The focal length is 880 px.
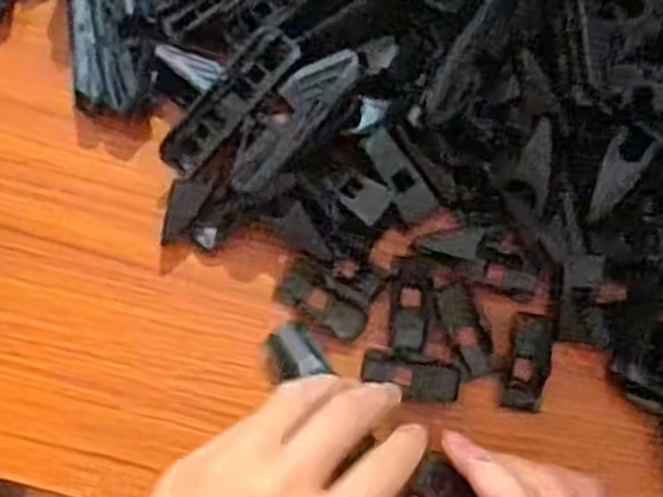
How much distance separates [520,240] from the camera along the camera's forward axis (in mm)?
370

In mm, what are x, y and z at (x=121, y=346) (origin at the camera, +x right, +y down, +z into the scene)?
(-90, 42, 377)

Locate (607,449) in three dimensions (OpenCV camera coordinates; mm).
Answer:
(114, 84, 360)

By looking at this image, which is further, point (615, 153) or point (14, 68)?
point (14, 68)

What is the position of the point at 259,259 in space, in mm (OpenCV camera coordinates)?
(-31, 5, 382)

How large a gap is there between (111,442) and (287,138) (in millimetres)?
146

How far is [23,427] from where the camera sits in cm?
37.0

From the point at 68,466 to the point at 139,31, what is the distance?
7.43 inches

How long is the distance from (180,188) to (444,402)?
144 mm

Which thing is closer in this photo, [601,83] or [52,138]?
[601,83]

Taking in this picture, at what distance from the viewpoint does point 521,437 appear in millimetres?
361

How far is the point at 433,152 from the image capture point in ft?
1.217

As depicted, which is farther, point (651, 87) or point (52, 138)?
point (52, 138)

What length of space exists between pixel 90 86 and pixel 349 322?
15.2cm

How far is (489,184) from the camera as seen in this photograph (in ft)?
1.213

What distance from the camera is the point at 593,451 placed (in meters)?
0.360

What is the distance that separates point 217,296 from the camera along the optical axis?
0.380 metres

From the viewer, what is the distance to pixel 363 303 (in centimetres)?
37.6

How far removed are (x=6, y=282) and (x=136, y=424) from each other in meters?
0.085

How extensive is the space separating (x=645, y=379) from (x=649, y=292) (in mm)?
36

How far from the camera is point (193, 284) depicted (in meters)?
0.382
